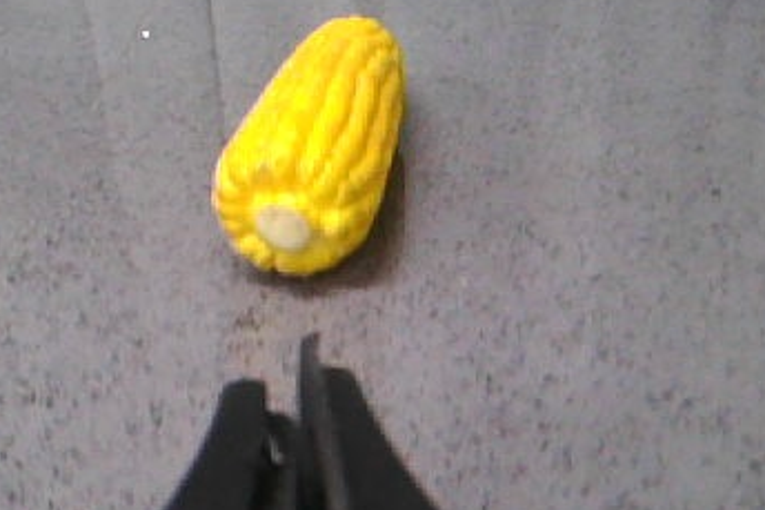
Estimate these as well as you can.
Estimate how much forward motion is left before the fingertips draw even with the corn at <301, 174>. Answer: 0.197 metres
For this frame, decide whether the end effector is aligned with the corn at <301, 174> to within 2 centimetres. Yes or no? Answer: no
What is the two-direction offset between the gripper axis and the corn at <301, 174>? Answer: 0.004 metres to the right, 0.044 metres down
